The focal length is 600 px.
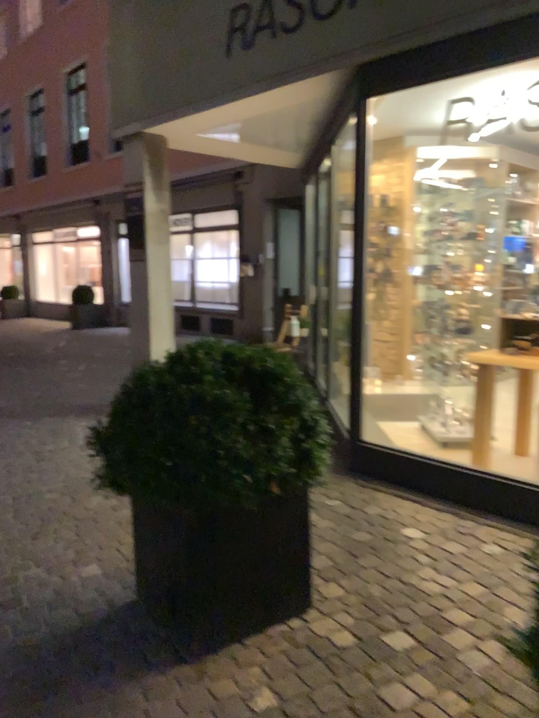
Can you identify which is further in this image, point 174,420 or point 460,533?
point 460,533

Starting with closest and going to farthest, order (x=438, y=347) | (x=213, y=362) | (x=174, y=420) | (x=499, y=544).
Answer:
(x=174, y=420) → (x=213, y=362) → (x=499, y=544) → (x=438, y=347)

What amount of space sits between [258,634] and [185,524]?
0.51m

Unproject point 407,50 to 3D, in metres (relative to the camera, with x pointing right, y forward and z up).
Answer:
(0.73, 3.19, 1.59)

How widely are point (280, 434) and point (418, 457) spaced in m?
1.68

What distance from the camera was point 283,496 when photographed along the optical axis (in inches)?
82.4

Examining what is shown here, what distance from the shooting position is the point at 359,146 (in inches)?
137

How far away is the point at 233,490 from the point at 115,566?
1.08 m

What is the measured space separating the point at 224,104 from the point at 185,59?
0.56 m

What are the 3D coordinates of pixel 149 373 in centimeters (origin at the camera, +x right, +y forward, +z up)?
(-41, 205, -7)

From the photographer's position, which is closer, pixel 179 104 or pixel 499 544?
pixel 499 544

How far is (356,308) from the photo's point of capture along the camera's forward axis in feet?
11.7

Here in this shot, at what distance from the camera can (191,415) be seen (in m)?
1.87

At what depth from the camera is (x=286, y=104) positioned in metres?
4.12

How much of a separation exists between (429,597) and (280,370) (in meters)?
1.06

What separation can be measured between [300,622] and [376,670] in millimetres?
349

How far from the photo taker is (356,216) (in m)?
3.57

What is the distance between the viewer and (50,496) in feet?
11.4

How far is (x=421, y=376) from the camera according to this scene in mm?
4477

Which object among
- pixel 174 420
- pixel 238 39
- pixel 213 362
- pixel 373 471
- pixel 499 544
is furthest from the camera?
pixel 238 39

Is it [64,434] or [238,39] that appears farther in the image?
[64,434]

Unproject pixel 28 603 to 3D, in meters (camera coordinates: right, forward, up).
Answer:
(-0.93, 2.35, -0.98)

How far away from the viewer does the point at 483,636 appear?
2070 mm
